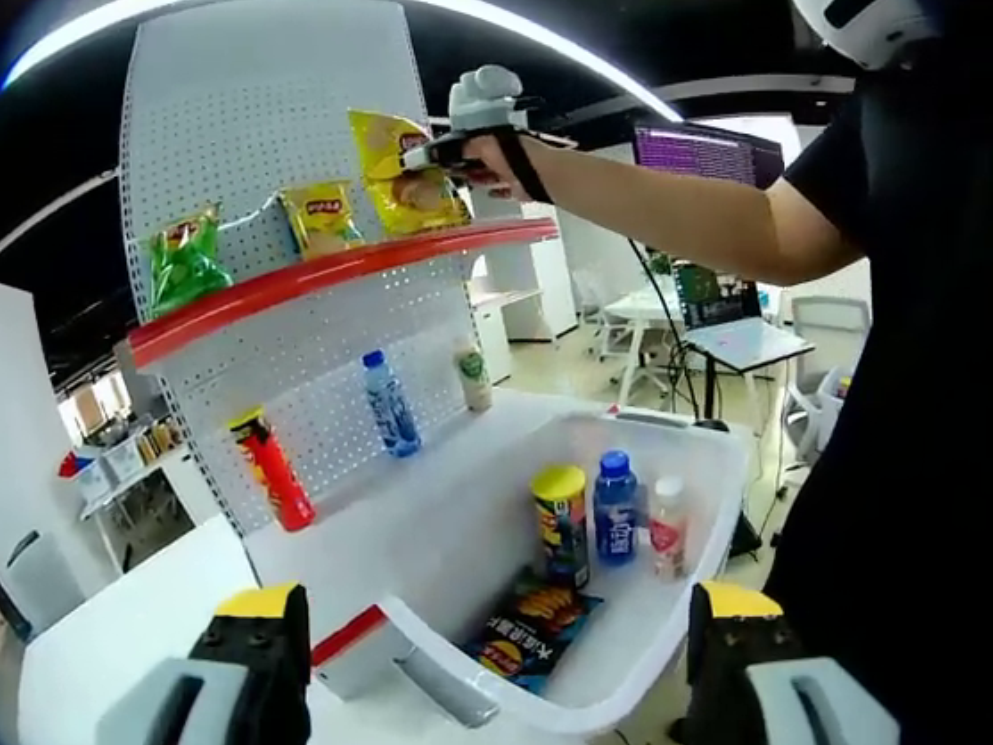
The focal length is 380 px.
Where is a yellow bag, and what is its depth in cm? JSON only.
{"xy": [416, 200], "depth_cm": 38.2}
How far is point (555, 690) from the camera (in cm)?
38.1
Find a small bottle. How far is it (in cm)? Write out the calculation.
Position in the image: (384, 387)
Endpoints: (371, 354), (406, 454)
Size in the image = sqrt((406 - 371)^2 + (454 - 354)^2) = 106 px
Actual size ≈ 20.3 cm
Distance = focal length * actual size / size in the image = 380 * 20.3 / 106 = 72.8 cm
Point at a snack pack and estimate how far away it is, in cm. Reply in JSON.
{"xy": [320, 218], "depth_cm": 49.4}
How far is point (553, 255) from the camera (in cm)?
446.9
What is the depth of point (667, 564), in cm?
47.8
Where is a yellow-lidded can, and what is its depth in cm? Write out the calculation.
Position in the image: (558, 485)
Endpoints: (540, 527), (585, 525)
Size in the image = sqrt((585 - 540)^2 + (527 - 525)^2) = 45 px
Actual size ≈ 6.0 cm
Distance = focal length * actual size / size in the image = 380 * 6.0 / 45 = 50.7 cm
